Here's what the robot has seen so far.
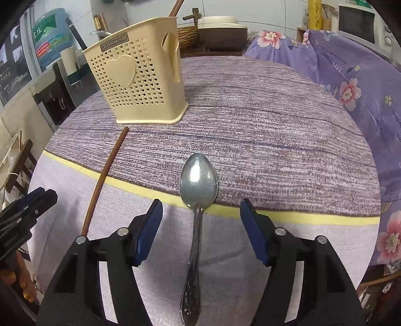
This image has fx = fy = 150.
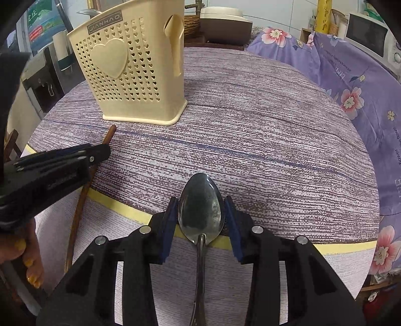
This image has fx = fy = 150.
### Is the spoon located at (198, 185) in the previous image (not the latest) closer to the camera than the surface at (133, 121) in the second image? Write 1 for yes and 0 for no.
1

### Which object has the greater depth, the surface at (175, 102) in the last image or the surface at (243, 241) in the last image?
The surface at (175, 102) in the last image

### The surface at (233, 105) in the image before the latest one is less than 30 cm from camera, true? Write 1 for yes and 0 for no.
1

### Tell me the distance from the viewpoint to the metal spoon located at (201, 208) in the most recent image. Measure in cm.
11.0 cm

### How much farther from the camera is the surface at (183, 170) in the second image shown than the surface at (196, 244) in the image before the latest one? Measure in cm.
3.3 cm

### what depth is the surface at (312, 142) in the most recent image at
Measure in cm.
16.8 cm

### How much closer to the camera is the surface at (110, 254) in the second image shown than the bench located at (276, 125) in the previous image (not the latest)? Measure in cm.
14.0 cm

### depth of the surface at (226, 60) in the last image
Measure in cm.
34.4 cm

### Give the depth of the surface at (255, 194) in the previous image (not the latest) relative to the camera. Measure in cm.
13.9 cm

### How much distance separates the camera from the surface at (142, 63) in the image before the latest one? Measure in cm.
15.2 cm

